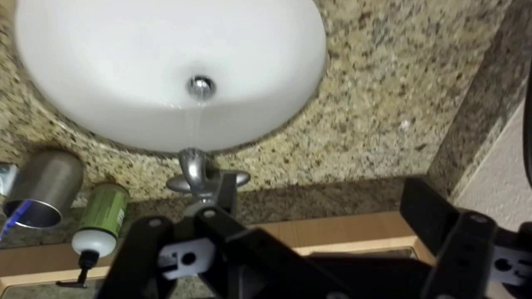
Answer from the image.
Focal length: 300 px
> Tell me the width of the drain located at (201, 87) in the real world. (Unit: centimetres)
3.8cm
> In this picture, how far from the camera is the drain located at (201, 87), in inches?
17.4in
